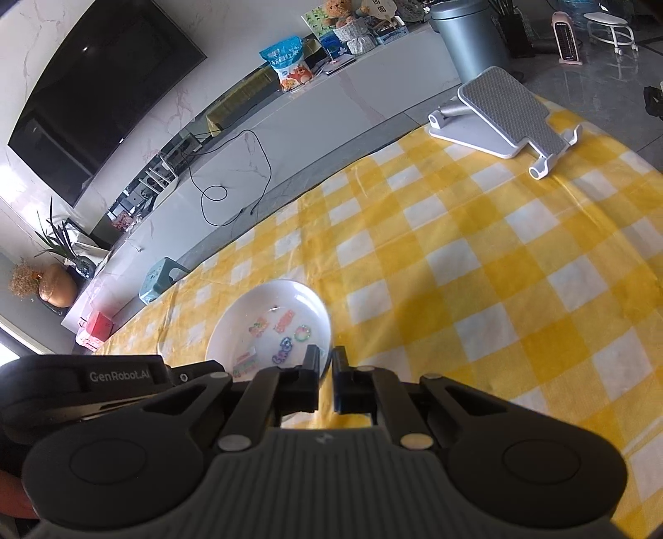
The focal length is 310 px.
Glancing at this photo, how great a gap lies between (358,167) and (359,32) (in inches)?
46.95

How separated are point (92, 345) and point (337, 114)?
2.136 meters

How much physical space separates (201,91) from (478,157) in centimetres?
150.4

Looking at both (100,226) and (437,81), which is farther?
(100,226)

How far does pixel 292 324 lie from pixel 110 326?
2.238 m

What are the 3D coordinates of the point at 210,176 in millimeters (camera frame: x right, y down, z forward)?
(-543, -478, 1328)

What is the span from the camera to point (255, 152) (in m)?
1.285

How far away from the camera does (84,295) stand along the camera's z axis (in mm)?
1727

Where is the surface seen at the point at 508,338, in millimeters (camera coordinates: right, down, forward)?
(99, 33, 147)

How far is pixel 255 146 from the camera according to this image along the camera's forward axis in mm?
1267

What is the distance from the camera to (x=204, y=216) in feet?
4.785

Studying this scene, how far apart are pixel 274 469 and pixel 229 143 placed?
56.20 inches

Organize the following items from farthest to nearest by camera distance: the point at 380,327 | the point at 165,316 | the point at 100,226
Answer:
1. the point at 100,226
2. the point at 165,316
3. the point at 380,327

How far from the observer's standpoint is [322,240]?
0.286 meters

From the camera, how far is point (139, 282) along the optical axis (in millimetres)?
1696

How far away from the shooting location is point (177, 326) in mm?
353

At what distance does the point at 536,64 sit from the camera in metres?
0.921

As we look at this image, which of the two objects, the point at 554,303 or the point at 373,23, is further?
the point at 373,23

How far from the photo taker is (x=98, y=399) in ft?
0.328

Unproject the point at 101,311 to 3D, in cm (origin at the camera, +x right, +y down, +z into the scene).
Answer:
(-164.7, 24.1, 183.4)

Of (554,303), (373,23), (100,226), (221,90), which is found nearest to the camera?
(554,303)

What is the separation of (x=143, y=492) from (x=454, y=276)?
194 millimetres

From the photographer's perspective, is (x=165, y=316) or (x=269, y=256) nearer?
(x=269, y=256)
